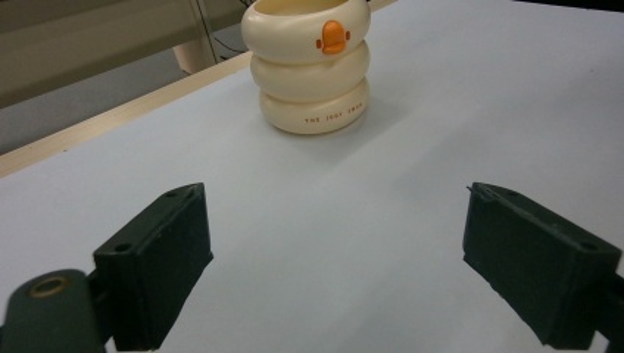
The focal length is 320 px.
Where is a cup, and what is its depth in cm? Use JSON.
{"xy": [303, 34], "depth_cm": 22.0}
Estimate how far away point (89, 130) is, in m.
0.38
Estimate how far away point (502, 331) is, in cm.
15.7
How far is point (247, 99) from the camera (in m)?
0.35
